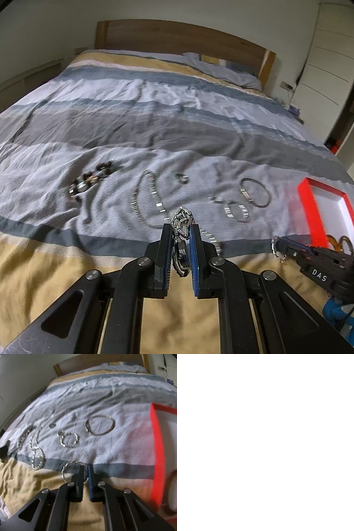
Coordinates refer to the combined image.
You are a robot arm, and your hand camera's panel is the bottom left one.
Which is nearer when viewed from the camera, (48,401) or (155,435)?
(155,435)

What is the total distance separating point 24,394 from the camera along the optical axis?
1.055m

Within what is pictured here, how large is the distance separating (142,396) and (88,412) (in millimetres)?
208

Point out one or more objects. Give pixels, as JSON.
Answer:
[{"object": "red tray", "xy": [158, 449]}, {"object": "twisted silver bangle", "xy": [72, 463]}]

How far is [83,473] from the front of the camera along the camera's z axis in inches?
3.76

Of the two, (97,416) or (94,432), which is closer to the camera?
(94,432)

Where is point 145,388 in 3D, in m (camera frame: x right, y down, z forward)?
(0.269, -0.254, 0.263)

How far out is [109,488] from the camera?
0.234 ft

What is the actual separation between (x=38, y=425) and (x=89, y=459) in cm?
25.9

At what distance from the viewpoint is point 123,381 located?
39.3cm

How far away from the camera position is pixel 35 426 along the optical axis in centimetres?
28.2

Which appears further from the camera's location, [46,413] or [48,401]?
[48,401]

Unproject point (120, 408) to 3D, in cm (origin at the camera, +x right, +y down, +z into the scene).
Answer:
(8.6, -9.5, 20.4)

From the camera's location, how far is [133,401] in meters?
0.210

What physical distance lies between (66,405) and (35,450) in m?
0.214

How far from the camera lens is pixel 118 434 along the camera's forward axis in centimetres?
15.3

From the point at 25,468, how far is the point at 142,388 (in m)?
0.538

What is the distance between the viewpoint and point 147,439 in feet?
0.416
